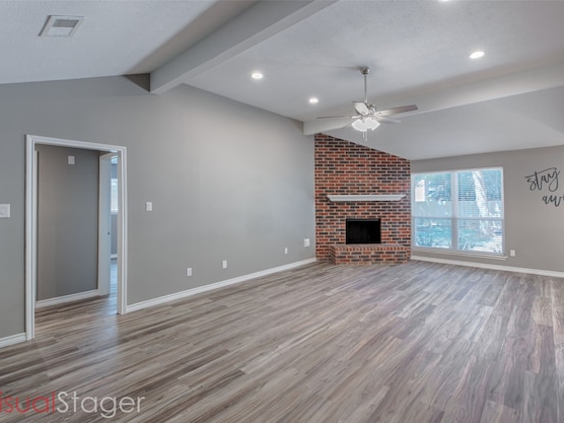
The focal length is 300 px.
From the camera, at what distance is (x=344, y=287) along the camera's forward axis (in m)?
4.45

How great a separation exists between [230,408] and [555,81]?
458cm

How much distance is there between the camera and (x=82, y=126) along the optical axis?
10.8ft

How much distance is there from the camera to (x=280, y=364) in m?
2.38

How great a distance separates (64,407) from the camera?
1953 mm

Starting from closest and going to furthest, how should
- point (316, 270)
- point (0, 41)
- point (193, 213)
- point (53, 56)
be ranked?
1. point (0, 41)
2. point (53, 56)
3. point (193, 213)
4. point (316, 270)

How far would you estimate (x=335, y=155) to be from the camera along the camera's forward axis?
21.4 feet

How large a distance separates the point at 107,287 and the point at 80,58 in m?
3.13

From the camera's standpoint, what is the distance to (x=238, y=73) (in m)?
3.76

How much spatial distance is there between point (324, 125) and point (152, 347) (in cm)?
461

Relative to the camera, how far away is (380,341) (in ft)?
8.93

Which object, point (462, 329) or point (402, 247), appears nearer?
point (462, 329)

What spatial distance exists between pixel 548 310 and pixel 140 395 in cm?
429

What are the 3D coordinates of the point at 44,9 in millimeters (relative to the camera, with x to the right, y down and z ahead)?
(-1463, -1246, 1901)

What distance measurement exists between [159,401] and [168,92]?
353 centimetres

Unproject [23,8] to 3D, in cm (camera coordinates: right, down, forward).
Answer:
(-153, -121, 184)

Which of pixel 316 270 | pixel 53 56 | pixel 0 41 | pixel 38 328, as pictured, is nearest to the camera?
pixel 0 41

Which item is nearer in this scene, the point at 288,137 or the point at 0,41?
the point at 0,41

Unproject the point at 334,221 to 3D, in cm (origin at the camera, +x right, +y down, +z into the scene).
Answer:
(116, 22, 651)

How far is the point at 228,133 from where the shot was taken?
4731 millimetres

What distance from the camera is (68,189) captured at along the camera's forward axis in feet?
13.8

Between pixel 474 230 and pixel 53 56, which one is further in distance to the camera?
pixel 474 230

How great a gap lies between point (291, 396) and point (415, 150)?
544 centimetres
